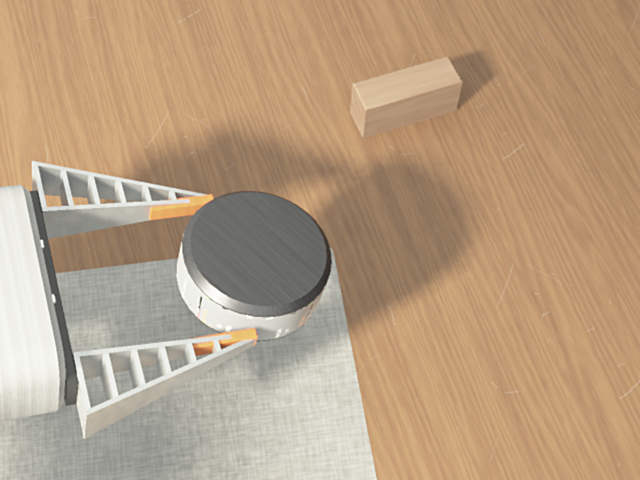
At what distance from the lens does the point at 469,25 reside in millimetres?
842

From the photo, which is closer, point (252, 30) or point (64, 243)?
point (64, 243)

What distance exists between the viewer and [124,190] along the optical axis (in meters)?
0.61

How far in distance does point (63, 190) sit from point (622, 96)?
17.26 inches

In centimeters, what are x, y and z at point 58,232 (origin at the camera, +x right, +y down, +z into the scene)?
(-14.7, -0.4, 59.8)

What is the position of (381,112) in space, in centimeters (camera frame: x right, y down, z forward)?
(4.4, -9.2, 76.2)

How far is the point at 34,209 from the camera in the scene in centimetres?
57.9

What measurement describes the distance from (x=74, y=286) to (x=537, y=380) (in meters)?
0.31

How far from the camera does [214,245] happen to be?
0.58 meters

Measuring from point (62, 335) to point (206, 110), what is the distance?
296 millimetres

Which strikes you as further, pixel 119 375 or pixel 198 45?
pixel 198 45

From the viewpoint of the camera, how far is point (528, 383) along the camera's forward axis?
27.00 inches

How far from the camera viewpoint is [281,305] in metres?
0.57

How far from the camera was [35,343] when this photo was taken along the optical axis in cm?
51.4

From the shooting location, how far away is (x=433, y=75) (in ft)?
2.52

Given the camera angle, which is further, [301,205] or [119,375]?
[301,205]

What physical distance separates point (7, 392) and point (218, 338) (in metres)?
0.11
